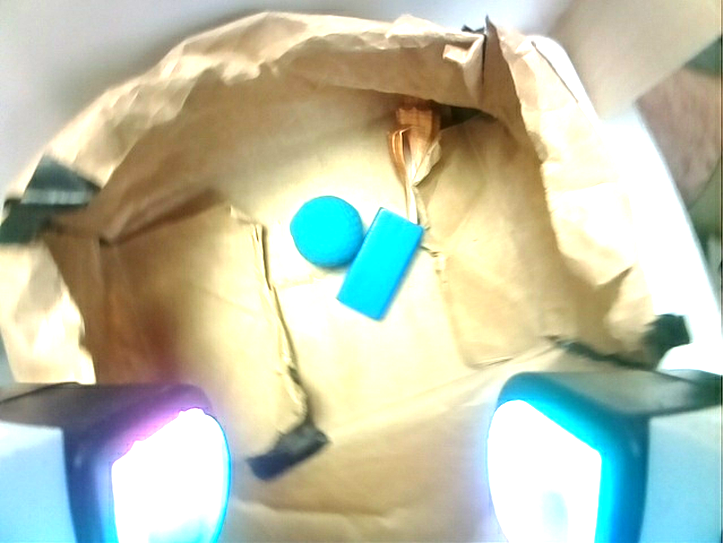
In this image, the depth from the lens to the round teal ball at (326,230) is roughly 21.3 cm.
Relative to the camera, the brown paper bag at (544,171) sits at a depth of 13.8 cm.
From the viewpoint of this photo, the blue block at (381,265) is 21.9 cm away.
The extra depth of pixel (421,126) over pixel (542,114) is 8.1 cm.
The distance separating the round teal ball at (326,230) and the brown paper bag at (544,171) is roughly 11.5 cm.
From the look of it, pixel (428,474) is 22.0 cm from the camera.
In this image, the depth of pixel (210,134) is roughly 21.0 cm.
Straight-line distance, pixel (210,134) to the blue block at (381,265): 12.4 cm.
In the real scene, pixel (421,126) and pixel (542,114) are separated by 9.0 cm, point to point.
